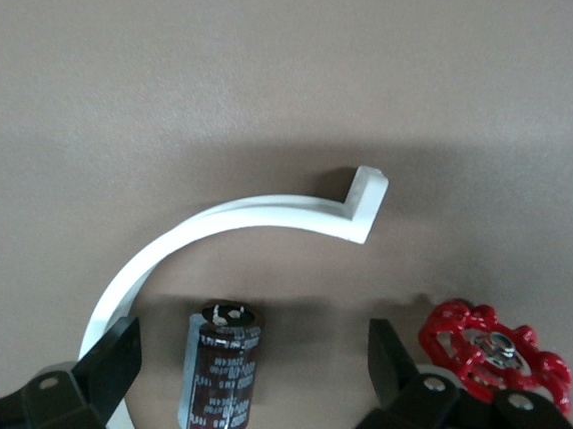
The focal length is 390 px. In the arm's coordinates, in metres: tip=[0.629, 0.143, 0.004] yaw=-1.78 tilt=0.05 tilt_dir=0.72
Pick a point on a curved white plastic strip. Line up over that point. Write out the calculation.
Curved white plastic strip: pixel (348, 221)
Spot straight below the gripper: (254, 339)
Offset right in the image ≈ 0.037 m
Offset up in the image ≈ 0.053 m
Image right, in the arm's axes = (cos(yaw), sin(yaw)) = (cos(-1.78), sin(-1.78)) = (-0.208, -0.978)
Image up, in the arm's axes = (-sin(yaw), cos(yaw)) = (0.978, -0.208)
Move = offset right · image right + offset up · image up = 0.037 · (-0.208, -0.978) + 0.053 · (0.978, -0.208) = (0.044, -0.047) m
Target = tip + move = (0.629, 0.143) + (0.044, -0.047) = (0.673, 0.096) m
Distance to move = √(0.044² + (-0.047)²) = 0.064 m
Lined up to begin with (within 0.02 m)? 0.064 ≥ 0.02, so no
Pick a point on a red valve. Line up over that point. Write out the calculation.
Red valve: pixel (492, 356)
Spot straight below the gripper: (254, 339)
Offset right in the image ≈ 0.086 m
Offset up in the image ≈ 0.005 m, after correcting for the viewing angle (in raw pixels, the point is below the landing spot)
Image right, in the arm's axes = (cos(yaw), sin(yaw)) = (cos(-1.78), sin(-1.78)) = (-0.208, -0.978)
Image up, in the arm's axes = (-sin(yaw), cos(yaw)) = (0.978, -0.208)
Move = offset right · image right + offset up · image up = 0.086 · (-0.208, -0.978) + 0.005 · (0.978, -0.208) = (-0.013, -0.085) m
Target = tip + move = (0.629, 0.143) + (-0.013, -0.085) = (0.616, 0.058) m
Distance to move = √((-0.013)² + (-0.085)²) = 0.086 m
Lined up to begin with (within 0.02 m)? 0.086 ≥ 0.02, so no
